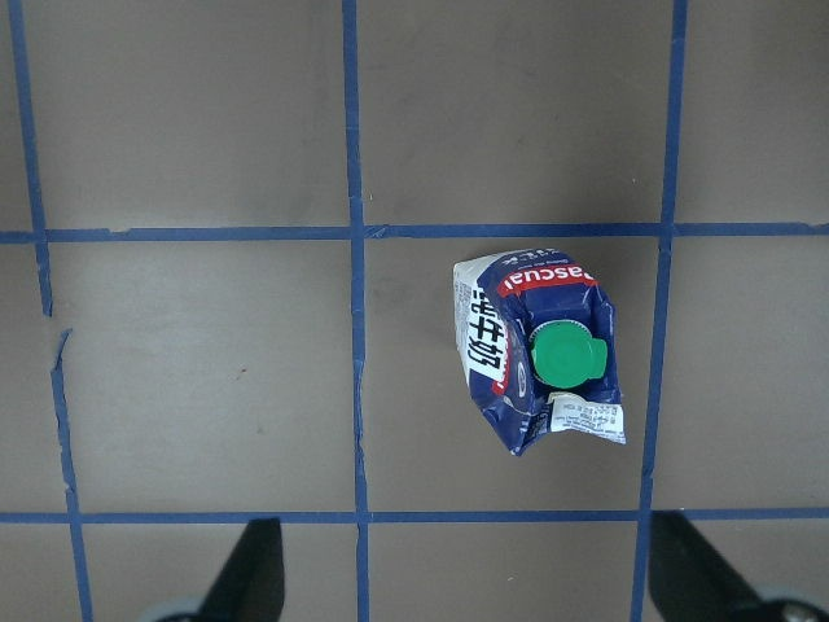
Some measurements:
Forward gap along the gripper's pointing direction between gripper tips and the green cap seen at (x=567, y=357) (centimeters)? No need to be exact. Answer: 13 cm
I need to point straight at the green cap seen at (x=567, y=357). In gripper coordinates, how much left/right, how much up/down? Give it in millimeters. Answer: right: 59 mm, then up: 25 mm
